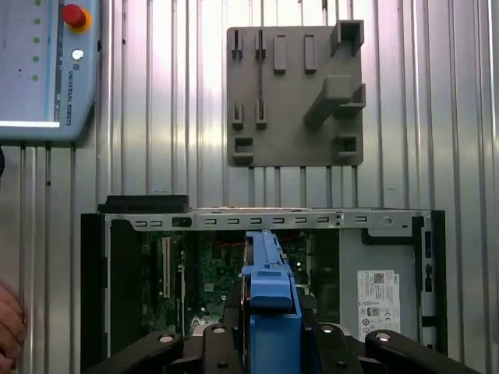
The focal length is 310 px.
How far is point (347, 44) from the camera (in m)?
0.478
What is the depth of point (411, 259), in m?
0.315
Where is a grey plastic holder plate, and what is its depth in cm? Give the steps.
Position in the image: (297, 89)
Edge pixels: (296, 26), (296, 165)
Apparent size = 165 − 26 = 139 px
Physical size ≈ 21.7 cm
Distance from the camera = focal length × physical size ÷ apparent size = 310 × 21.7 ÷ 139 = 48.4 cm
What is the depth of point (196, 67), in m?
0.487
